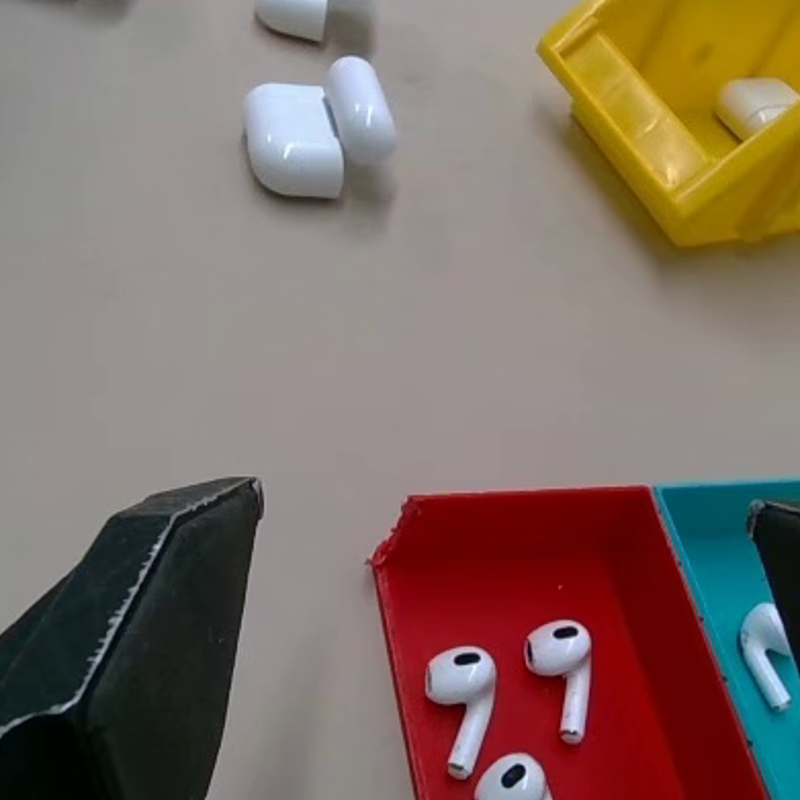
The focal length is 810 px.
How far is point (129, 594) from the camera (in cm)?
6.5
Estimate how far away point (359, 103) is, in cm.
28.3
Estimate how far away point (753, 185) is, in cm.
30.9
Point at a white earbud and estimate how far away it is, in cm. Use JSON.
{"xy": [459, 676], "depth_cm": 19.4}
